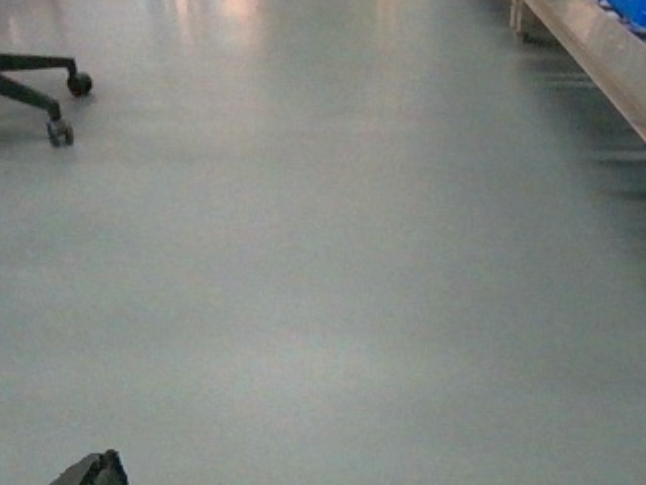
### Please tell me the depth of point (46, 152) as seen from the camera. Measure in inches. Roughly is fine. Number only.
72

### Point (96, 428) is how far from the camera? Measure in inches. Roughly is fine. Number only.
39

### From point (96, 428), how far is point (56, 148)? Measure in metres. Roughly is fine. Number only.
1.02

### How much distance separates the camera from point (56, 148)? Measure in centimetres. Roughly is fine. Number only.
186

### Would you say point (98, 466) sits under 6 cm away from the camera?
no

